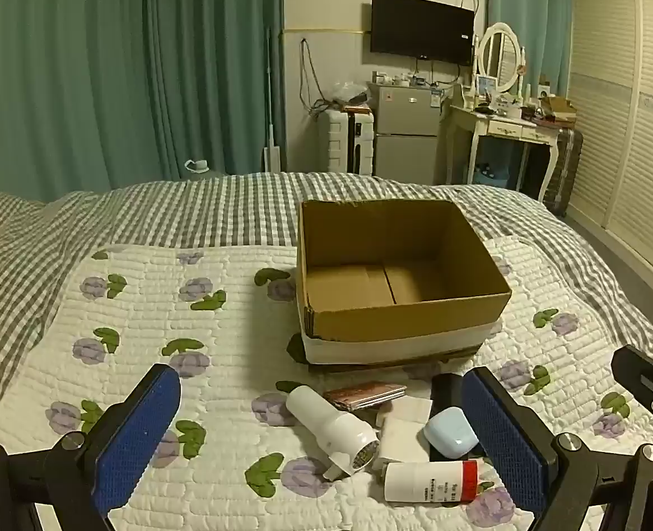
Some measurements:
<question>Find a red cap. Give the pixel, then the depth in m.</question>
<answer>470,481, 0.21 meters</answer>
<question>At what distance from the camera does the surface at 571,153 appear?</question>
<answer>About 1.96 meters</answer>
<question>Camera-to-surface at 536,44 range?</question>
<answer>About 1.85 meters</answer>
<question>Guess how far the dressing table seen at 504,129 is from the lens.</question>
<answer>About 1.85 meters</answer>
<question>In this photo, does the small fridge seen at 406,134 lie less than 2.8 meters from the point the shot was taken from? (yes/no)</question>
<answer>Yes</answer>
